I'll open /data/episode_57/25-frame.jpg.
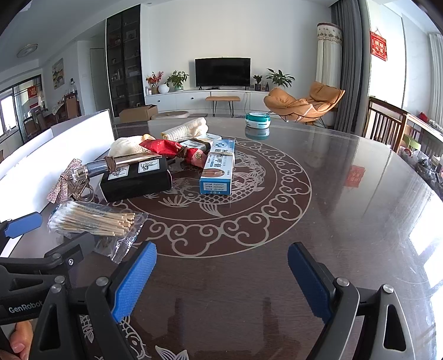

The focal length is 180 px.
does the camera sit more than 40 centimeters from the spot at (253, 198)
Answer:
nope
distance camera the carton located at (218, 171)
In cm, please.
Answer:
26
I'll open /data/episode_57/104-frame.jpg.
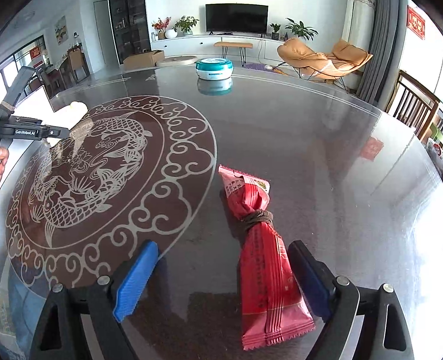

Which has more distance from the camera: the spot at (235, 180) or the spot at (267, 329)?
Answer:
spot at (235, 180)
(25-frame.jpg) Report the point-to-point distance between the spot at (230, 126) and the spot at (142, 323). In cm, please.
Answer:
52
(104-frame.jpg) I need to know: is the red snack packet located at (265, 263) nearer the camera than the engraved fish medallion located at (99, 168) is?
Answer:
yep
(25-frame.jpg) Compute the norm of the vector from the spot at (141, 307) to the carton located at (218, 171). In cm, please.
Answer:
20
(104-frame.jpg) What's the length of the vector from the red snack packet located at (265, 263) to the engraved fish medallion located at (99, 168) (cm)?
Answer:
21
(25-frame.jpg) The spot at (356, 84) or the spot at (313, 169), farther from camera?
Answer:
spot at (356, 84)
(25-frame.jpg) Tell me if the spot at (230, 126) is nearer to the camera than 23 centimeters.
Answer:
nope
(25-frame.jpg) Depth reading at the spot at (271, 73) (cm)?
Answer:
253
